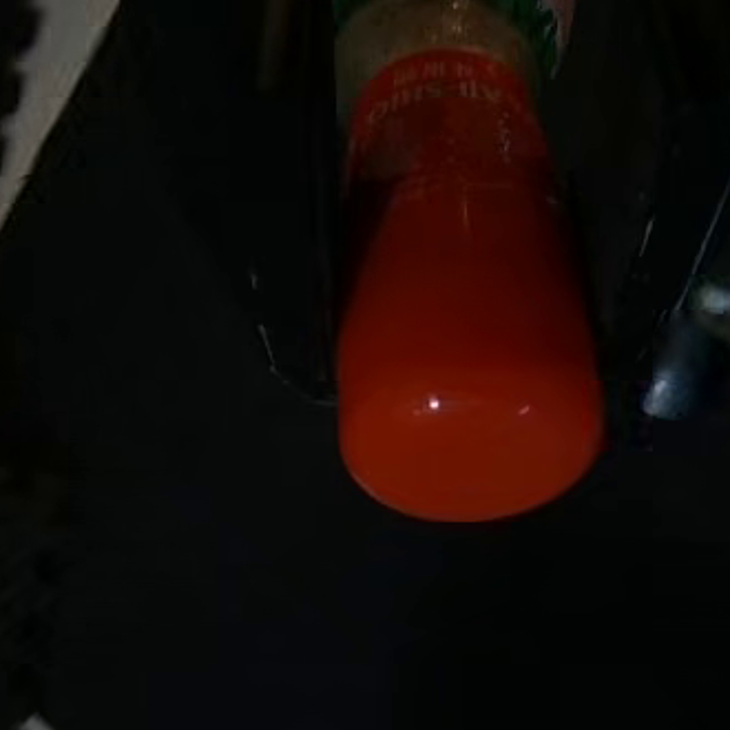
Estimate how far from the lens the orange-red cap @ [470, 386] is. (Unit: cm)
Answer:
approx. 7.1 cm
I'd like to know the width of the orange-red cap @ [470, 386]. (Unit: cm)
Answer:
approx. 2.1 cm
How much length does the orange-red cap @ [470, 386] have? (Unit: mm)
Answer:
approx. 49 mm
